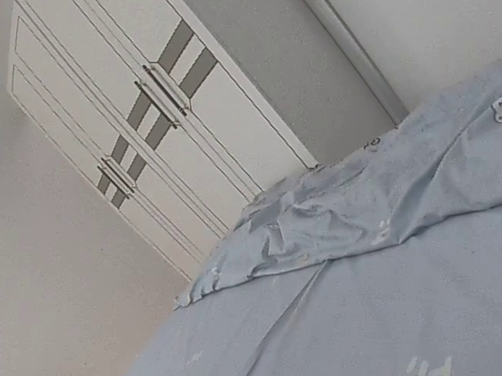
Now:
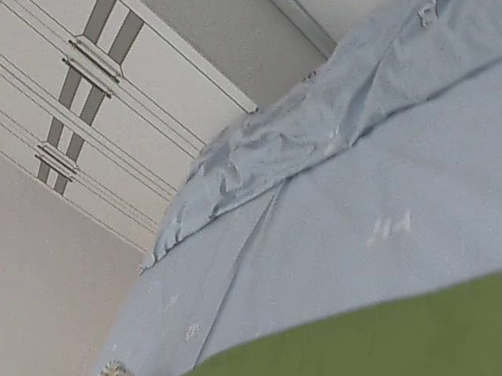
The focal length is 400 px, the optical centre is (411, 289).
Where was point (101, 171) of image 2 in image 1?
[158, 195]
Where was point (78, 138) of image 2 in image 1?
[140, 160]
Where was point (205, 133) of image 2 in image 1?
[262, 180]
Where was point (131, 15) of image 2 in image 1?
[206, 53]
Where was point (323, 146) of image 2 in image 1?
[372, 234]
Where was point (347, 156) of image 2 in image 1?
[395, 254]
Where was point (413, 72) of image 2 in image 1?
[478, 174]
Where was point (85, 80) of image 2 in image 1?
[154, 107]
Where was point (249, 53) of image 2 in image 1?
[317, 108]
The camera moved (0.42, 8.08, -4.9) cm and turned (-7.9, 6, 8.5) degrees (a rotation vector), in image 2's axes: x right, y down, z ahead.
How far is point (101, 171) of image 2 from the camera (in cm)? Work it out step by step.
In image 1: (158, 195)
Lens distortion: too large to triangulate
Estimated depth ≈ 156.5 cm
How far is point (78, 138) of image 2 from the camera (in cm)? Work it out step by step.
In image 1: (140, 160)
Lens distortion: too large to triangulate
Estimated depth ≈ 139.0 cm
